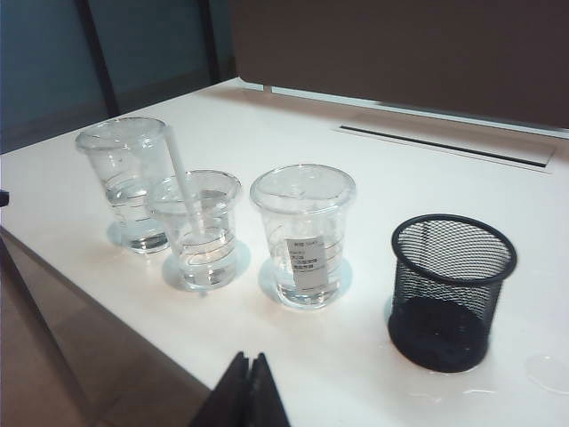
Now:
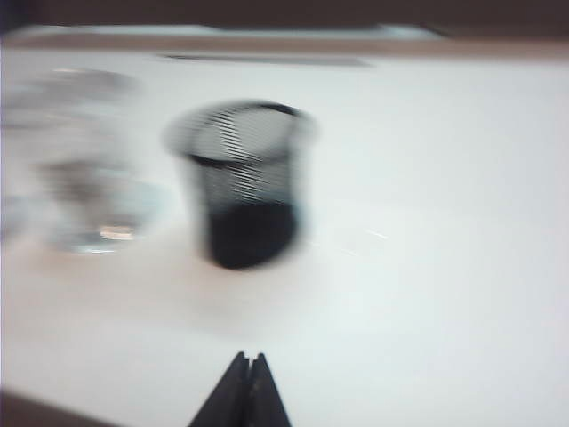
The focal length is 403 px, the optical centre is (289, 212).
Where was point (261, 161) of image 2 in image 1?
[473, 283]
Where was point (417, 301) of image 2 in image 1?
out of view
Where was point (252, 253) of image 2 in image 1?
[435, 352]
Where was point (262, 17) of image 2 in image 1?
[441, 104]
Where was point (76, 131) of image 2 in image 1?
[319, 222]
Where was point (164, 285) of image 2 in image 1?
[351, 355]
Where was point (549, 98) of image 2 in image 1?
out of view
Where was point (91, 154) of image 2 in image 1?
[321, 238]
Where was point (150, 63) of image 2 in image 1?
[333, 133]
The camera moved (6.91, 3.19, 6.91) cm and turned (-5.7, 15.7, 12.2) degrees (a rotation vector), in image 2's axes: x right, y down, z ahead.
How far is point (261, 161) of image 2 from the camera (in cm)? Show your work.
In image 1: (473, 283)
Lens distortion: small
With the camera's turn undone = (473, 283) rotated by (5.7, -15.7, -12.2) degrees = (357, 213)
Disparity in x = 357 - 261 = 96 px
Pixels from centre = 357 - 289 = 68 px
Depth = (focal length * move right - pixels from centre * move ahead) / disparity = (403 * 6.91 - 68 * 6.91) / 96 = (2784.73 - 469.88) / 96 = 2314.85 / 96 = 24.1 cm
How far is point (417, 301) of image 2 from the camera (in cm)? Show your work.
In image 1: out of view, so can't triangulate
Estimated depth ~ 26.6 cm
